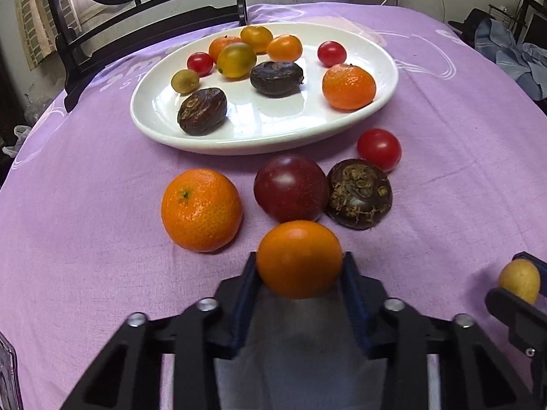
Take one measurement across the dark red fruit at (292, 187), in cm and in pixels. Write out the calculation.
Real span ≈ 3.8 cm
Edges: (253, 190), (328, 186)
Span in pixels = √((328 − 253)² + (190 − 186)²) = 75 px
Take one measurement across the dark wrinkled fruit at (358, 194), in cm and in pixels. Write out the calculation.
Real span ≈ 4.1 cm
Edges: (358, 229), (360, 159)
Span in pixels = √((360 − 358)² + (229 − 159)²) = 70 px
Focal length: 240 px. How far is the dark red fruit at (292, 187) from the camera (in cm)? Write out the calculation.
Distance = focal length × real span / span in pixels = 240 × 3.8 / 75 = 12.2 cm
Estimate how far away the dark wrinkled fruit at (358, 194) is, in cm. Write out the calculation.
Distance = focal length × real span / span in pixels = 240 × 4.1 / 70 = 14.1 cm
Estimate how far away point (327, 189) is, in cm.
12.5
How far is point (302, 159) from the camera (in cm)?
12.4
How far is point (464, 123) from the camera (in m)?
0.190
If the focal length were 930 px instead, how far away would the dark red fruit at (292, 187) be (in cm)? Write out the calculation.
Distance = focal length × real span / span in pixels = 930 × 3.8 / 75 = 47.1 cm
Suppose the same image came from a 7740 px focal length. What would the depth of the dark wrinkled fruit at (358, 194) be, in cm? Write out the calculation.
Distance = focal length × real span / span in pixels = 7740 × 4.1 / 70 = 453.3 cm
